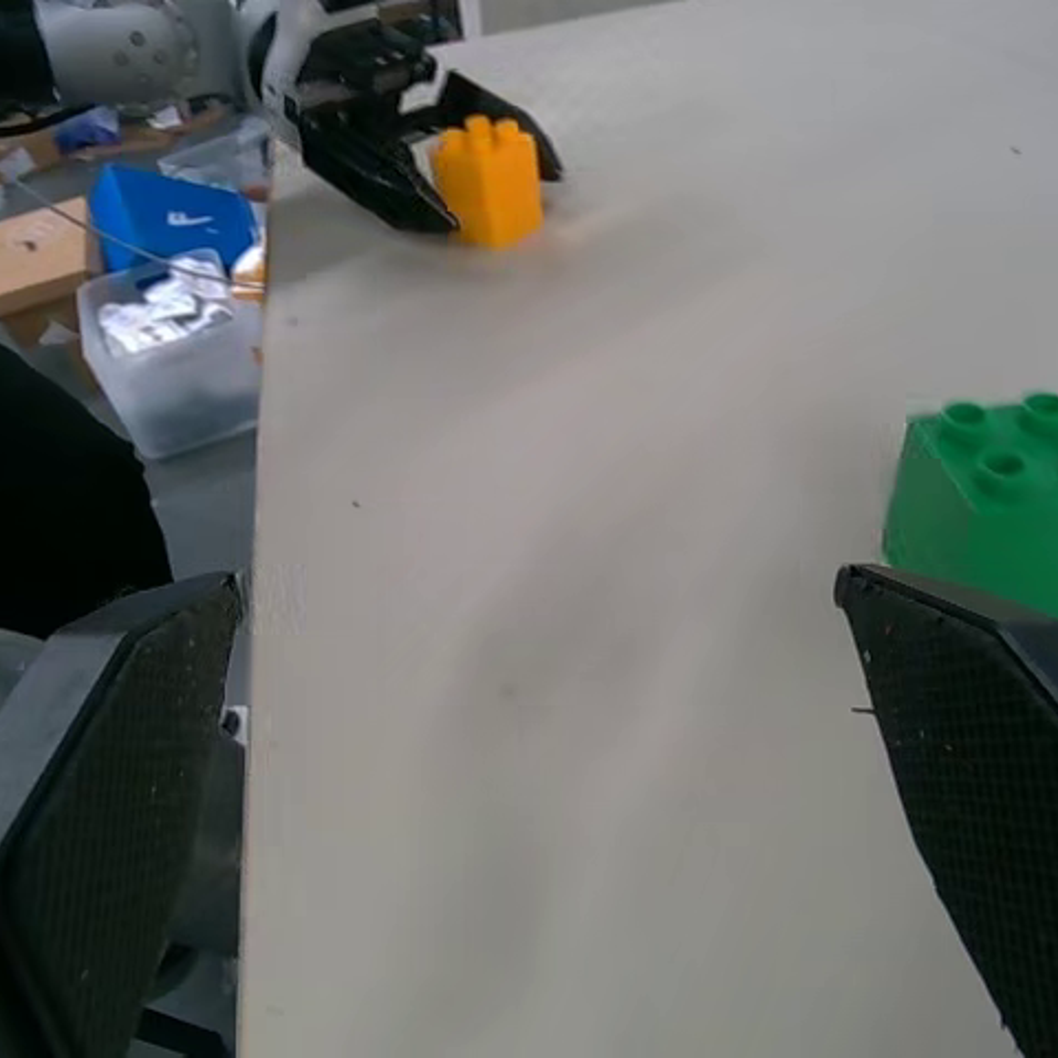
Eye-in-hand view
> What's the distance to the yellow-orange cube at (486, 164) from the camera position? Reply in plain English.
It's 12.7 inches away.
> Determine whether the yellow-orange cube at (486, 164) is wider than 1.2 inches.
yes
> How far away does the green cube at (1015, 505) sit from the point where this was shot? Reply in plain English.
Approximately 6.3 inches.
